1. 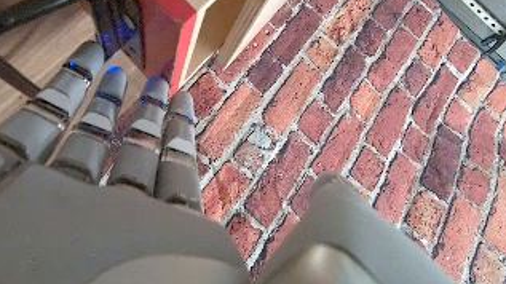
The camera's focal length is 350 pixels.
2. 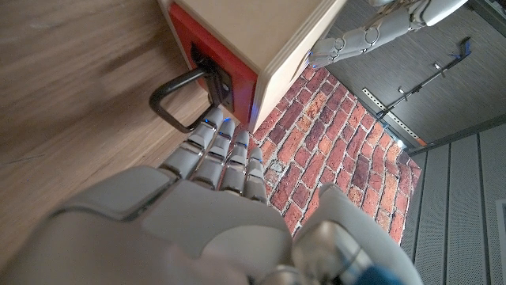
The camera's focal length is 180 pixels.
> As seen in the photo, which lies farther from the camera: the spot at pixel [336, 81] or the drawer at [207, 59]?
spot at pixel [336, 81]
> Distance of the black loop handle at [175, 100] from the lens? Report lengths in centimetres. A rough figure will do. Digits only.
24
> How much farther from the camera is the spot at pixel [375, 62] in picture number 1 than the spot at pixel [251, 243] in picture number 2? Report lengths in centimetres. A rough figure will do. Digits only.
85
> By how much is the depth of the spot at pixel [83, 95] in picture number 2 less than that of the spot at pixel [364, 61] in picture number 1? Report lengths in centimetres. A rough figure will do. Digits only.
76
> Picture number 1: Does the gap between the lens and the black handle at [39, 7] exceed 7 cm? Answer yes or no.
yes
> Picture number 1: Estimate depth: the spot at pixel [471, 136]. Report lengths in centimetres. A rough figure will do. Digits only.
95
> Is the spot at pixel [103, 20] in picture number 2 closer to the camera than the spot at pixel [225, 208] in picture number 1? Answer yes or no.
yes
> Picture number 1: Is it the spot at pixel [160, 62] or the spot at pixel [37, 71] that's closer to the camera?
spot at pixel [160, 62]
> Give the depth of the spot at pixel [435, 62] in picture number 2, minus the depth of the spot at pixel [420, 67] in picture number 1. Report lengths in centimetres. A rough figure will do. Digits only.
46
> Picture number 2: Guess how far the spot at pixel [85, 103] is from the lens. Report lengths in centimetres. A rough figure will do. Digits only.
14
